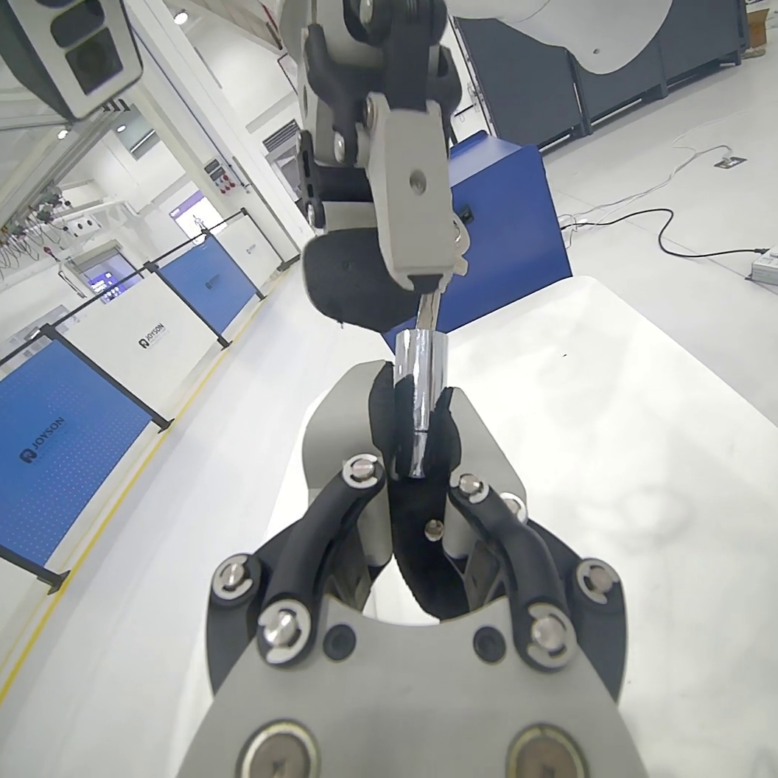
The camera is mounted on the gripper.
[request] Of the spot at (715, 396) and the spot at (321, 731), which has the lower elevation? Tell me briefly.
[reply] The one that's lower is the spot at (715, 396).
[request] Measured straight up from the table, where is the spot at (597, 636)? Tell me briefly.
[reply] Relative to the table, the height of the spot at (597, 636) is 23.9 centimeters.
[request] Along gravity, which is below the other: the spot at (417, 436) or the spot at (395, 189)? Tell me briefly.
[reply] Of the spot at (417, 436) and the spot at (395, 189), the spot at (417, 436) is lower.
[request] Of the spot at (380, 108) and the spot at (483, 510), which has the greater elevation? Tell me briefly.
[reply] The one that's higher is the spot at (380, 108).
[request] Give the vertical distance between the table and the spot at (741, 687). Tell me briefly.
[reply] Relative to the table, the height of the spot at (741, 687) is 0.0 centimeters.
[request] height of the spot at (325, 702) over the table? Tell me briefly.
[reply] The spot at (325, 702) is 26.5 centimeters above the table.
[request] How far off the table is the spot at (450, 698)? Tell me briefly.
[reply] Measured up from the table, the spot at (450, 698) is at 25.6 centimeters.
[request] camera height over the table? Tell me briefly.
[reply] The lens's height over the table is 32.1 centimeters.
